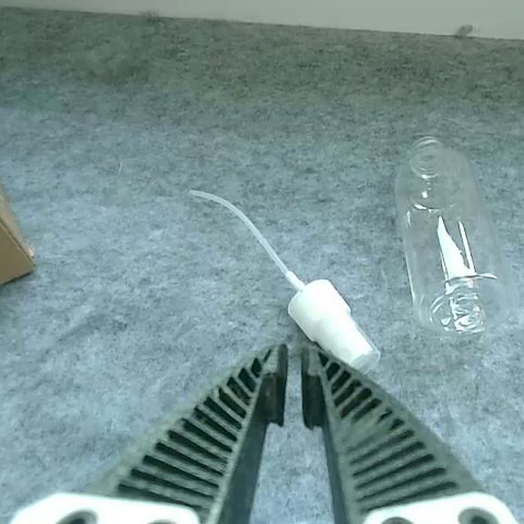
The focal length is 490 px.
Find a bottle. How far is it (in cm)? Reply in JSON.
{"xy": [462, 289], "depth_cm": 23.3}
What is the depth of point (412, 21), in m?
0.396
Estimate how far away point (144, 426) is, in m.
0.194
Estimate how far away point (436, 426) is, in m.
0.192
